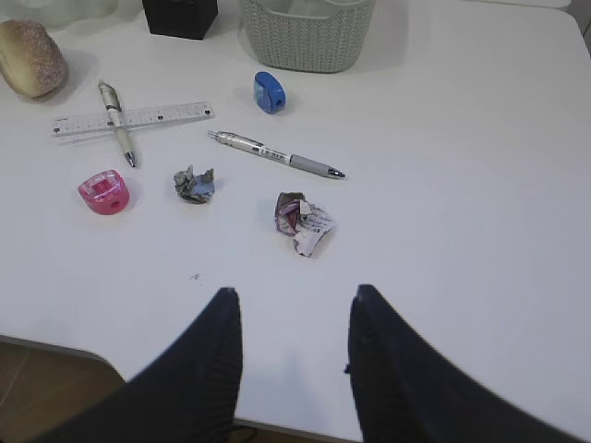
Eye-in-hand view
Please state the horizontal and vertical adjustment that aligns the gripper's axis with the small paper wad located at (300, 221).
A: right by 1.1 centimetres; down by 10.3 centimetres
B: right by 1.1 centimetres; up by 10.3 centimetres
A

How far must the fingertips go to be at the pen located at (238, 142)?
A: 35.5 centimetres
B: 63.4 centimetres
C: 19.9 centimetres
A

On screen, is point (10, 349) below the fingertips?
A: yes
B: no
A

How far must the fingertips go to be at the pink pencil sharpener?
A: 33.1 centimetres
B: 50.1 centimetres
A

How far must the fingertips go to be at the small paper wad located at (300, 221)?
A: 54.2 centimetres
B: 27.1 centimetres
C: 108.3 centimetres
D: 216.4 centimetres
B

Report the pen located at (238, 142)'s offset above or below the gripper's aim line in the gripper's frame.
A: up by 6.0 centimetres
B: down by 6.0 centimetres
B

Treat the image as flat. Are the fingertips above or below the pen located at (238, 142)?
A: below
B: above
A

